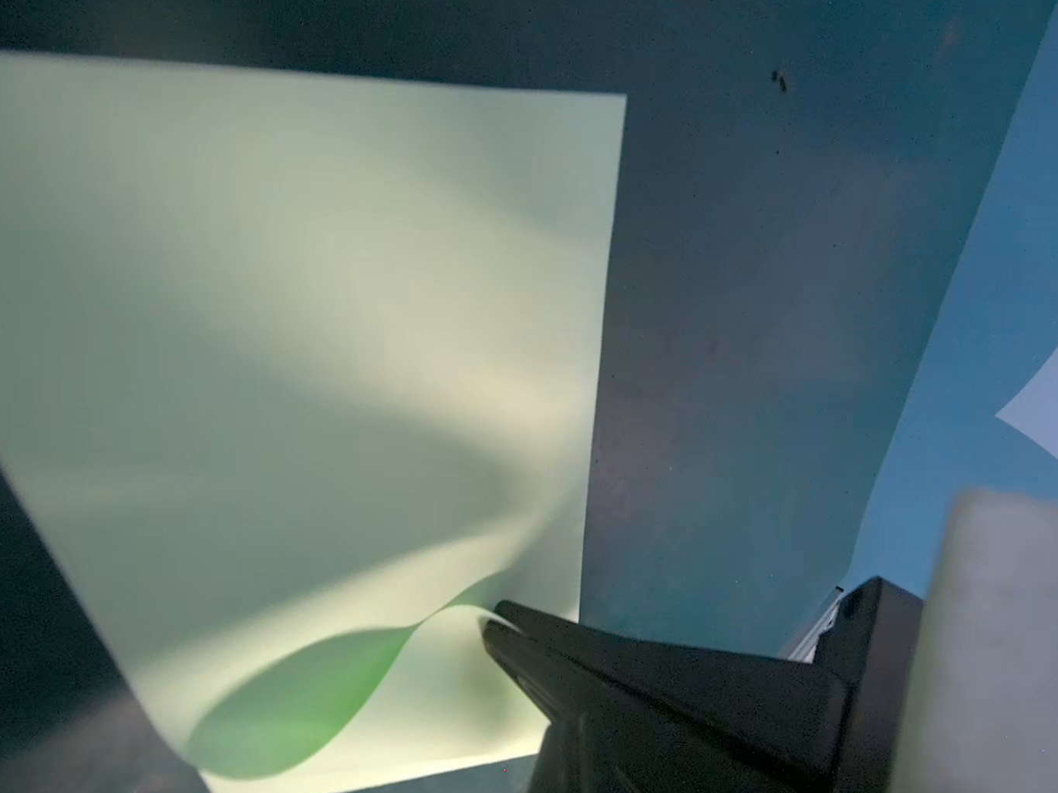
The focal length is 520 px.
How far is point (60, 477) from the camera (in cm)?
6.5
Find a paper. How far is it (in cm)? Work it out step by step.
Position in the image: (250, 289)
Opposite edges: (183, 755), (233, 69)
Size in pixels = sqrt((233 - 183)^2 + (755 - 69)^2) = 688 px
True size ≈ 10.1 cm
Depth = focal length * true size / size in pixels = 520 * 10.1 / 688 = 7.6 cm
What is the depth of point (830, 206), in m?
0.218
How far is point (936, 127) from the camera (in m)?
0.295
